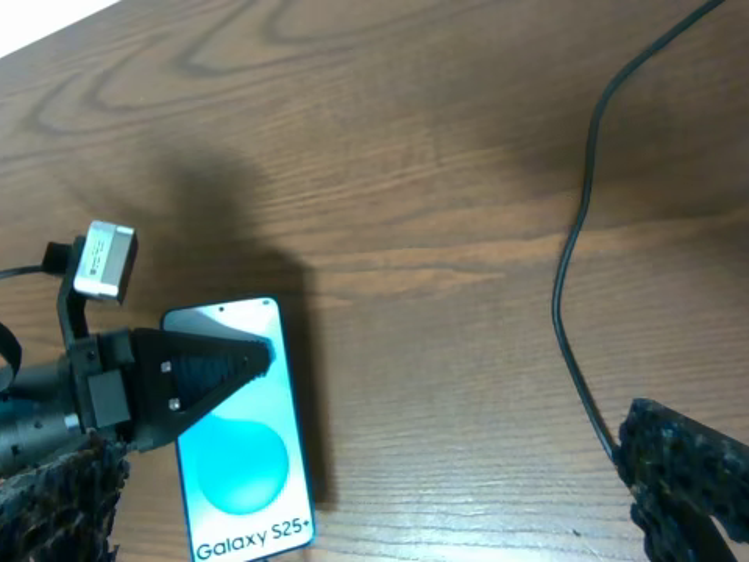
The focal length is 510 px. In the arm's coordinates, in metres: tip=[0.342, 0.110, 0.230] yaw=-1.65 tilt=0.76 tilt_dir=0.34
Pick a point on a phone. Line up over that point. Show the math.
Phone: pixel (239, 450)
Going straight down, the gripper lands at: (490, 427)
Offset right in the image ≈ -0.143 m
Offset up in the image ≈ -0.015 m
Image right, in the arm's axes = (cos(yaw), sin(yaw)) = (cos(-1.65), sin(-1.65)) = (-0.079, -0.997)
Image up, in the arm's axes = (-sin(yaw), cos(yaw)) = (0.997, -0.079)
Move = offset right × image right + offset up × image up = -0.143 × (-0.079, -0.997) + (-0.015) × (0.997, -0.079) = (-0.004, 0.144) m
New position = tip + move = (0.342, 0.110) + (-0.004, 0.144) = (0.338, 0.254) m
Distance to move = √((-0.004)² + 0.144²) = 0.144 m
Lined up before moving (within 0.02 m)? 0.144 ≥ 0.02, so no
